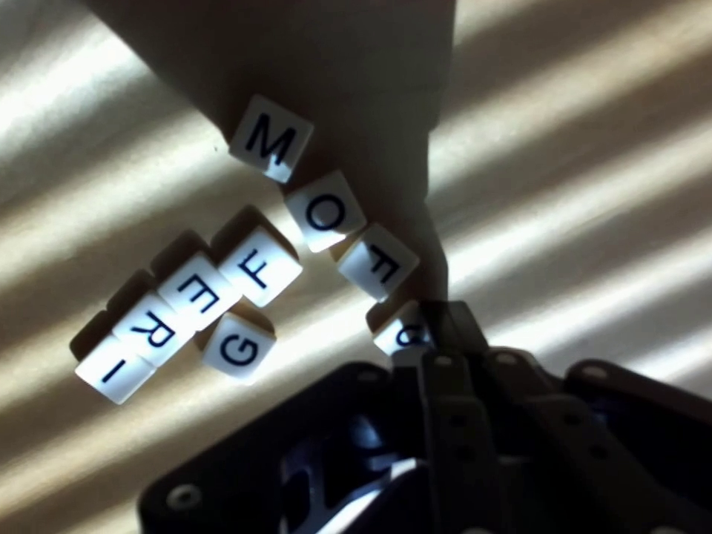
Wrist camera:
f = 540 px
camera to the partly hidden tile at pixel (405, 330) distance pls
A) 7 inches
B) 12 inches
A) 7 inches
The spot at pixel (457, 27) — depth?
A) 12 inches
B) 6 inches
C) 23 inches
B) 6 inches
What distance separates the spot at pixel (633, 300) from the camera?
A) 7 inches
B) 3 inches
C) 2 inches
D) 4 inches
A) 7 inches
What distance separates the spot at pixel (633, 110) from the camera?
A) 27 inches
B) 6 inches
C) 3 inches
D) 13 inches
B) 6 inches
